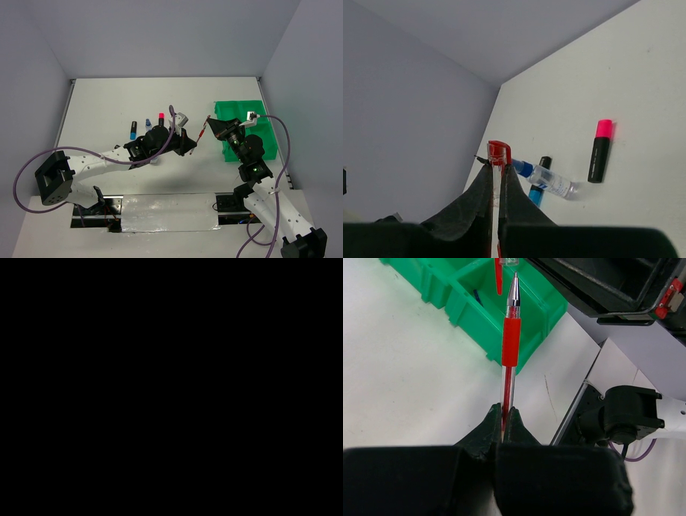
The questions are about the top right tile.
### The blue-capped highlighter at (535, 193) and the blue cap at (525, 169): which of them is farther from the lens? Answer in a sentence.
Comparing the blue cap at (525, 169) and the blue-capped highlighter at (535, 193), the more distant object is the blue-capped highlighter.

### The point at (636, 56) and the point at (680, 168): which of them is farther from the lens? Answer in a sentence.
Comparing the point at (680, 168) and the point at (636, 56), the more distant object is the point at (636, 56).

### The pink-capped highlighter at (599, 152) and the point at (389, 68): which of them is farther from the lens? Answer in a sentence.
Comparing the point at (389, 68) and the pink-capped highlighter at (599, 152), the more distant object is the point at (389, 68).

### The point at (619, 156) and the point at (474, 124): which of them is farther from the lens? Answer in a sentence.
Comparing the point at (474, 124) and the point at (619, 156), the more distant object is the point at (474, 124).

